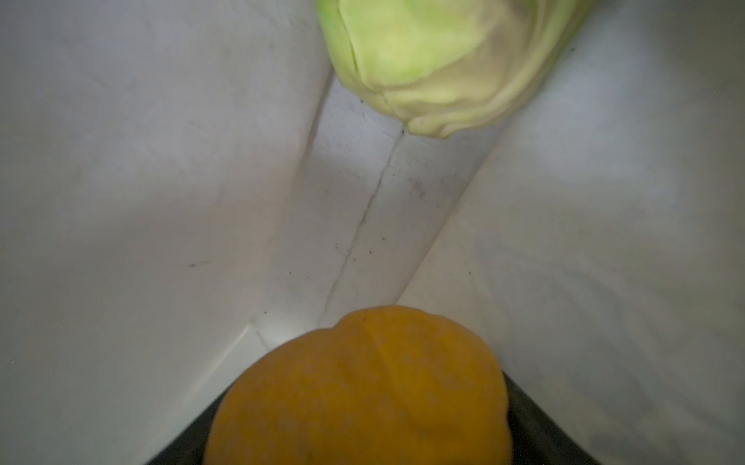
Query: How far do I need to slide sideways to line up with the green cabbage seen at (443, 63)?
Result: Right by 18 mm.
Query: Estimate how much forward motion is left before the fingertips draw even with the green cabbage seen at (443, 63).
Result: 11 mm.
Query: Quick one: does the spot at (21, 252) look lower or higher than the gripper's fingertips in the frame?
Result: Higher.
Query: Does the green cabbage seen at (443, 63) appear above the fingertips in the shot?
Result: Yes.
